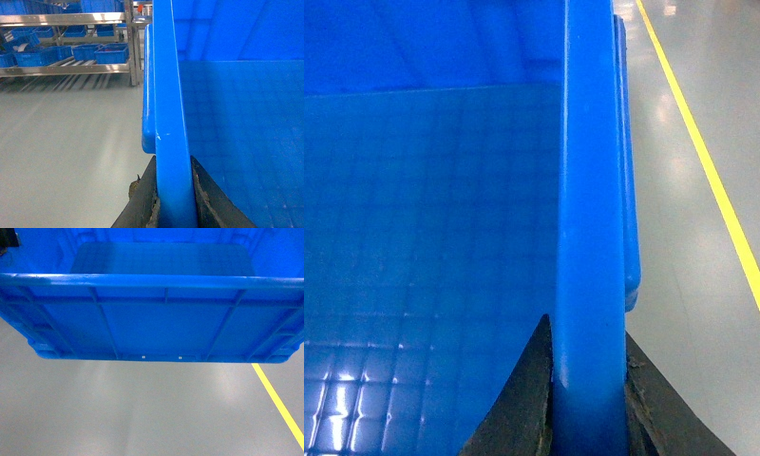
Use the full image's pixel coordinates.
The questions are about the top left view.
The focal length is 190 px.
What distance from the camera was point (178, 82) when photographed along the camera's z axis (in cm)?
10.7

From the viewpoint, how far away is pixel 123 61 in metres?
2.023

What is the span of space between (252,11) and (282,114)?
5.94 inches

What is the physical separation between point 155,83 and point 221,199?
6.9 cm

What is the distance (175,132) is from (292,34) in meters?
0.297

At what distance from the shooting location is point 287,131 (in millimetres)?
268

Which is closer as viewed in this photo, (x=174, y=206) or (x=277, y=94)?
(x=174, y=206)

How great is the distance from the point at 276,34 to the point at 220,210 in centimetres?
30.2

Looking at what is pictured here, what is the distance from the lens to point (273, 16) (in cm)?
25.0

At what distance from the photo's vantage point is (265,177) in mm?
236

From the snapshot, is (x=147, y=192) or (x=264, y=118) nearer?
(x=147, y=192)

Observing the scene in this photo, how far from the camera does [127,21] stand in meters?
1.876

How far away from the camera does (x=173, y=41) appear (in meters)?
0.124

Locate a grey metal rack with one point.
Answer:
[66,68]

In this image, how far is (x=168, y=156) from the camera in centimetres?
8.3

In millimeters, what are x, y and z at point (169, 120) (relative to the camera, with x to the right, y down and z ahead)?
(6, 1, 94)

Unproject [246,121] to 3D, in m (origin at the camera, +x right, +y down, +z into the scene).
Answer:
(0.128, 0.005, 0.275)

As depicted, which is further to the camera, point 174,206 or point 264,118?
point 264,118
